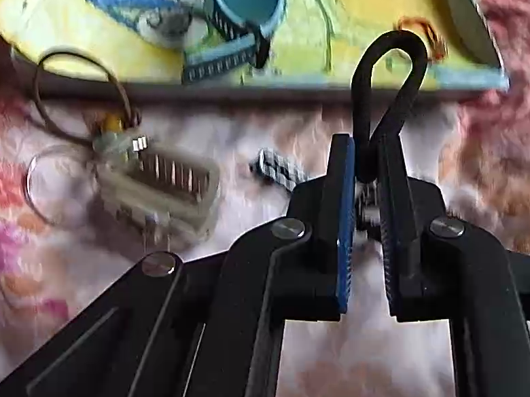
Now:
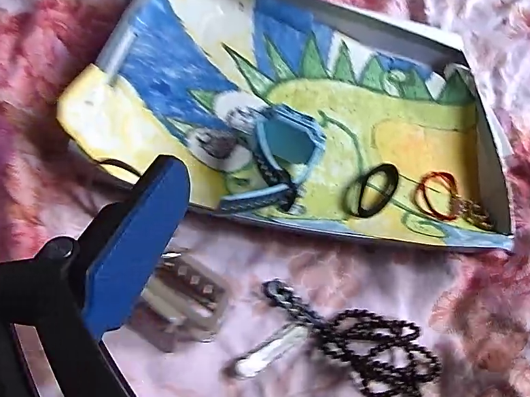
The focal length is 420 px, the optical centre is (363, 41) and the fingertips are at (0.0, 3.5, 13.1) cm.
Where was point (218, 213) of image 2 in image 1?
[185, 89]
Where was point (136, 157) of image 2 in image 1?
[83, 46]
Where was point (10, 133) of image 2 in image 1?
out of view
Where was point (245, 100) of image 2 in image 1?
out of view
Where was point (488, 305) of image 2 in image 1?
[495, 150]
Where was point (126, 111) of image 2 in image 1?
[67, 6]
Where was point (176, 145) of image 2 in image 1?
[125, 32]
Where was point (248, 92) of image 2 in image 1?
out of view
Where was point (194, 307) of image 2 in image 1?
[178, 205]
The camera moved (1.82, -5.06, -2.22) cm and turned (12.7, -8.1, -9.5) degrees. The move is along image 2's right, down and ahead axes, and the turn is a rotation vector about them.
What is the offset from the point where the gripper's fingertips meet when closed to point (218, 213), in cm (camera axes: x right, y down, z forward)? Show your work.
In image 1: (185, 89)
Lens distortion: too large to triangulate
Depth ≈ 22.9 cm
Right of the camera ≈ -8.8 cm
Down from the camera ≈ 10.4 cm
From the fingertips = (right, down, depth) - fingertips = (-8.8, 10.4, 22.9) - (0.0, 3.5, 13.1) = (-8.8, 6.9, 9.8) cm
Between the fingers? no
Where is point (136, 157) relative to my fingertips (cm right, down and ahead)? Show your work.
In image 1: (83, 46)
Lens distortion: too large to triangulate
Depth ≈ 25.5 cm
Right of the camera ≈ -16.0 cm
Down from the camera ≈ 8.1 cm
From the fingertips = (right, down, depth) - fingertips = (-16.0, 8.1, 25.5) - (0.0, 3.5, 13.1) = (-16.0, 4.6, 12.4) cm
Between the fingers? no
